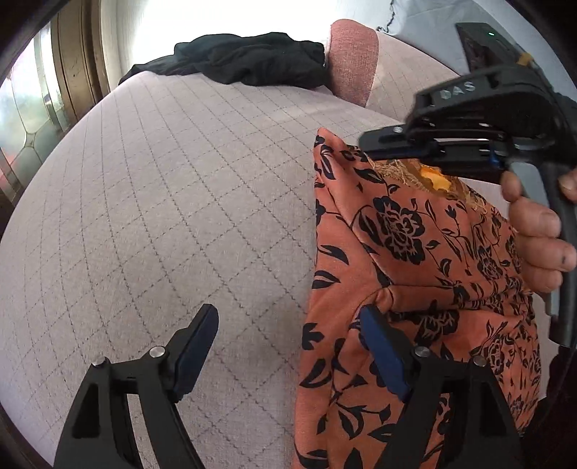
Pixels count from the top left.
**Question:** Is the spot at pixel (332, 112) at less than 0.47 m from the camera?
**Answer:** Yes

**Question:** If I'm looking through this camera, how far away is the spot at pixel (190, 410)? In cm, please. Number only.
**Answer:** 11.1

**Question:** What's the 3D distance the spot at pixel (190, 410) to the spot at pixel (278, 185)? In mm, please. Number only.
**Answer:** 217

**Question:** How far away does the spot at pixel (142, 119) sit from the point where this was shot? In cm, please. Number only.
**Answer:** 26.0

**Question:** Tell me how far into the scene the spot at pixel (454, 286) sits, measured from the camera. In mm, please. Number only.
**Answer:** 174

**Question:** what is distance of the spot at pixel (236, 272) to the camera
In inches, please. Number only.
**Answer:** 6.8

